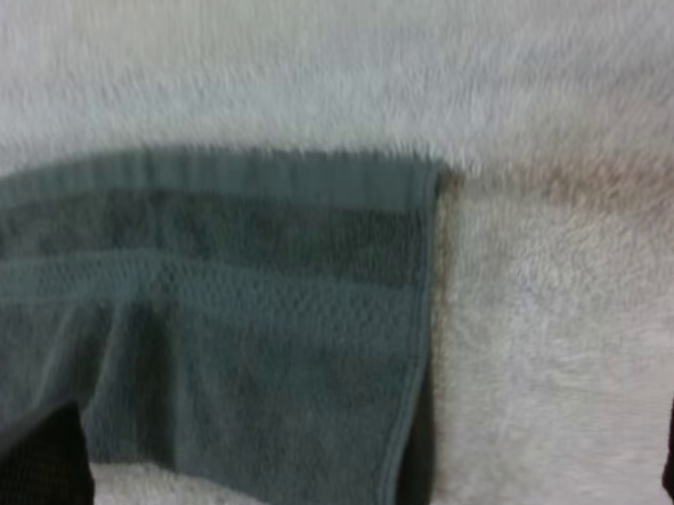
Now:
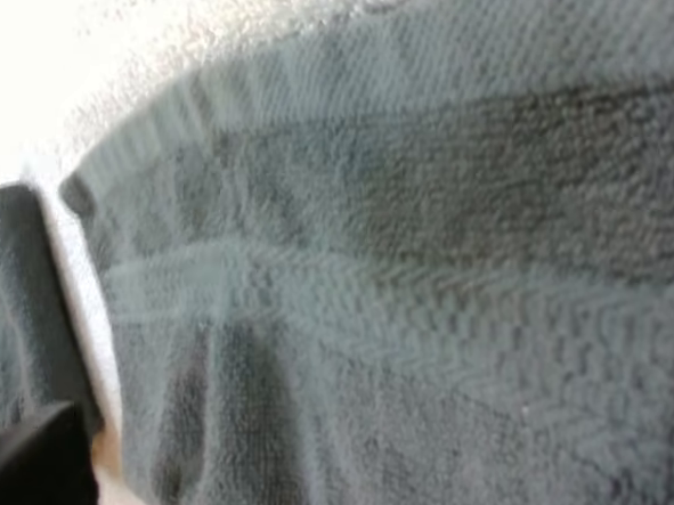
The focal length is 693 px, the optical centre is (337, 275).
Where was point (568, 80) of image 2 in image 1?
[366, 206]
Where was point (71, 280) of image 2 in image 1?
out of view
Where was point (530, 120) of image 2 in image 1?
[349, 218]
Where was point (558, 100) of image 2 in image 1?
[361, 213]
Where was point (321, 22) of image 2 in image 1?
[244, 148]
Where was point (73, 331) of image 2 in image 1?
out of view
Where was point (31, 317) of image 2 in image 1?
out of view
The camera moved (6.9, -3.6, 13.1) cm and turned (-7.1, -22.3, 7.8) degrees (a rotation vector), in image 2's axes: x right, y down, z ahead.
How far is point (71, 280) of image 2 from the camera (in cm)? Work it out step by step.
Match in image 1: out of view, so can't triangulate
Depth by eye ≈ 38.3 cm
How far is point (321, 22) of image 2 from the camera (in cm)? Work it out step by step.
Match in image 1: (244, 148)
Lens distortion: small
Corrected for the turn = (244, 148) rotated by (7.1, 22.3, -7.8) degrees = (495, 48)
Parallax in x = 495 - 321 = 174 px
Pixels from centre = 495 - 337 = 158 px
Depth = (focal length * move right - pixels from centre * move ahead) / parallax = (693 * 6.9 - 158 * 13.1) / 174 = (4781.7 - 2069.8) / 174 = 2711.9 / 174 = 15.6 cm
